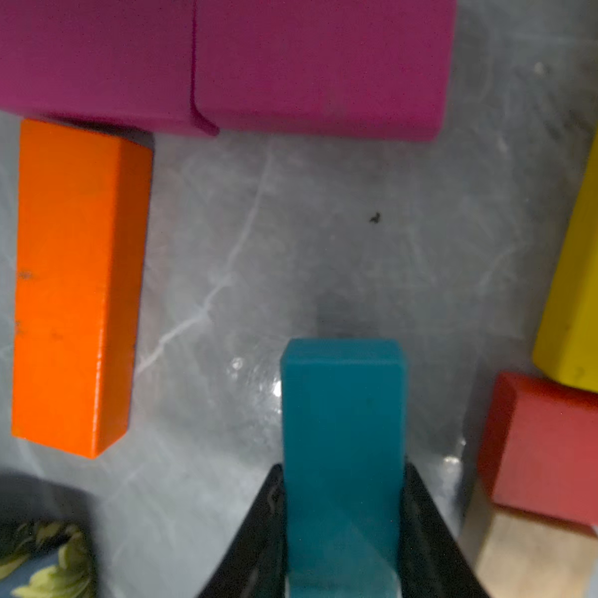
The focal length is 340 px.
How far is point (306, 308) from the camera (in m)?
0.101
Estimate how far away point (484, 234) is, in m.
0.092
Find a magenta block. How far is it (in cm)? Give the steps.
Position in the image: (327, 67)
Endpoints: (196, 67), (449, 70)
Span in the image = sqrt((449 - 196)^2 + (70 - 67)^2) = 253 px
Actual span ≈ 5.9 cm
Distance = focal length * actual span / span in the image = 340 * 5.9 / 253 = 7.9 cm
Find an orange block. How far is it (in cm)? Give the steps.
Position in the image: (84, 173)
Endpoints: (59, 448), (88, 131)
Span in the image = sqrt((88 - 59)^2 + (448 - 131)^2) = 318 px
Actual span ≈ 8.6 cm
Distance = focal length * actual span / span in the image = 340 * 8.6 / 318 = 9.2 cm
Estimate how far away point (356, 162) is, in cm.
9.3
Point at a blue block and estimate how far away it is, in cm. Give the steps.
Position in the image: (343, 378)
Endpoints: (284, 468), (403, 468)
Span in the image = 403 - 284 = 119 px
Actual span ≈ 2.7 cm
Distance = focal length * actual span / span in the image = 340 * 2.7 / 119 = 7.7 cm
